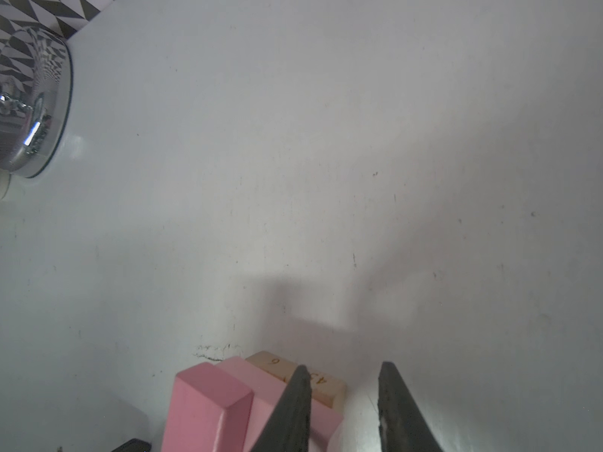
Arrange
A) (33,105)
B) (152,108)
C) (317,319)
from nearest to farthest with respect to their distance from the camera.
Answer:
1. (317,319)
2. (152,108)
3. (33,105)

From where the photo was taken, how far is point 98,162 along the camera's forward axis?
0.239 meters

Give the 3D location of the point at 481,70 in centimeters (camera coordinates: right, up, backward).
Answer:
(7.5, 6.0, -9.9)

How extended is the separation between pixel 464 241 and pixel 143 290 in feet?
0.656

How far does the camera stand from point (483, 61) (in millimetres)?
99

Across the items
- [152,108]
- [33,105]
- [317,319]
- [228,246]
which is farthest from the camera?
[33,105]

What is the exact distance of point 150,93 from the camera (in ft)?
0.703

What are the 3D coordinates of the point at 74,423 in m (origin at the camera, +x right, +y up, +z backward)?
(-0.173, -0.143, -0.209)

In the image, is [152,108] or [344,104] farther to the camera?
[152,108]

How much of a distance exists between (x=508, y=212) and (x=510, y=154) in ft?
0.070

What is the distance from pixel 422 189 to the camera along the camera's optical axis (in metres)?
0.104

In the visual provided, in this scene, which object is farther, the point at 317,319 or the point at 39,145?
the point at 39,145

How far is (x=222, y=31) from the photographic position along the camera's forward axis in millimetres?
182

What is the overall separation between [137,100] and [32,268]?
0.635 feet

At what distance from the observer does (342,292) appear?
0.116 m

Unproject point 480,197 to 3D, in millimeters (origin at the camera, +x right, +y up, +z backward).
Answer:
(71, 11, -93)

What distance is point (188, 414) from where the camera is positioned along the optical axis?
10.1 centimetres

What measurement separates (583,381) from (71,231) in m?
0.346

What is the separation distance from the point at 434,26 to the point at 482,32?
0.021 m

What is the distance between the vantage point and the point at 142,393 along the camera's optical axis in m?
0.174

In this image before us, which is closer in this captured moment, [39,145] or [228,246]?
[228,246]

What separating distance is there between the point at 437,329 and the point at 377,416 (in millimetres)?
44

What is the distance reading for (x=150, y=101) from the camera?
0.699ft
